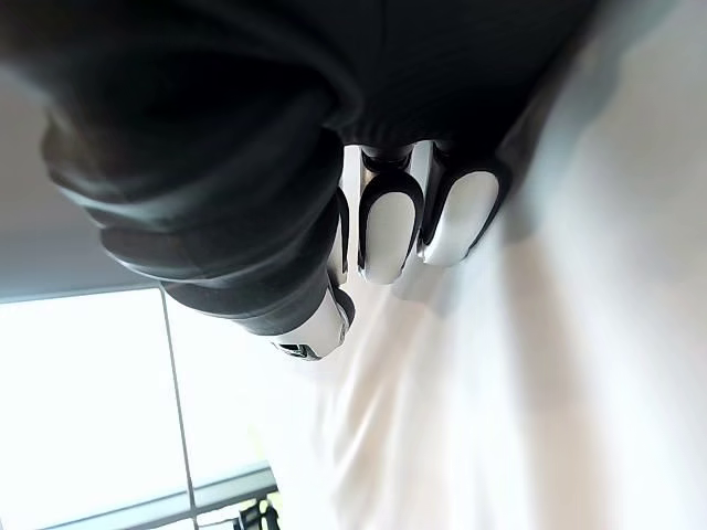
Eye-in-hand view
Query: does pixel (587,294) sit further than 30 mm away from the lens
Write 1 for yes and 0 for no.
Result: 1
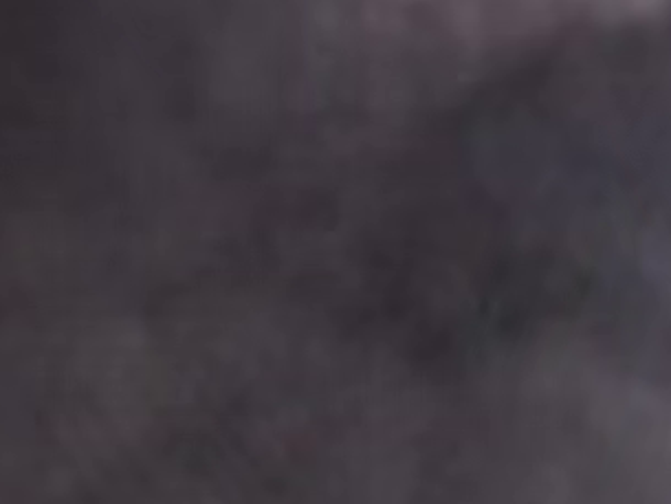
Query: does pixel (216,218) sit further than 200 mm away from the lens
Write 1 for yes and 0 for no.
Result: 0
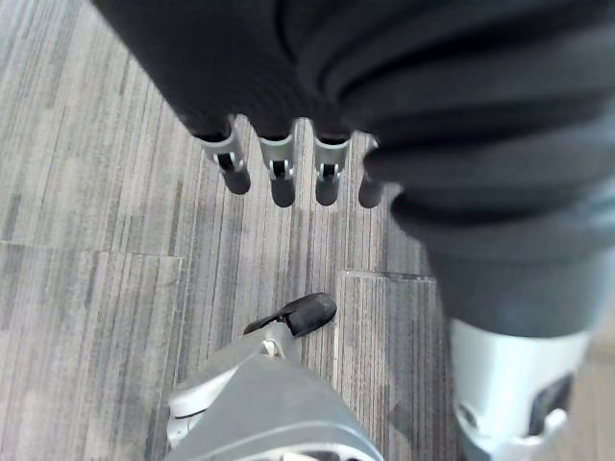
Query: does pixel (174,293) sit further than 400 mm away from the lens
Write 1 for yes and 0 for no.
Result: 1
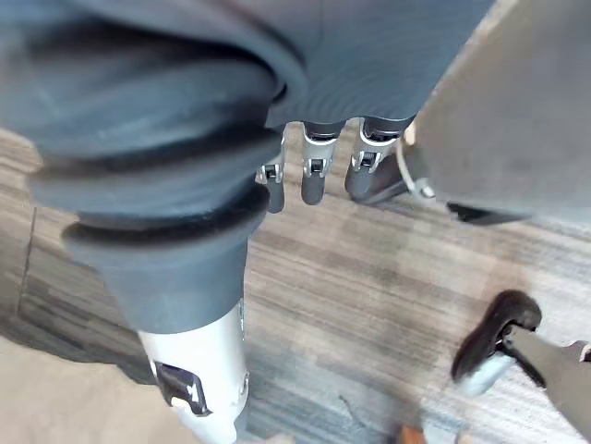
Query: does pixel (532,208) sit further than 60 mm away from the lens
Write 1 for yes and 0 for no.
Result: 1
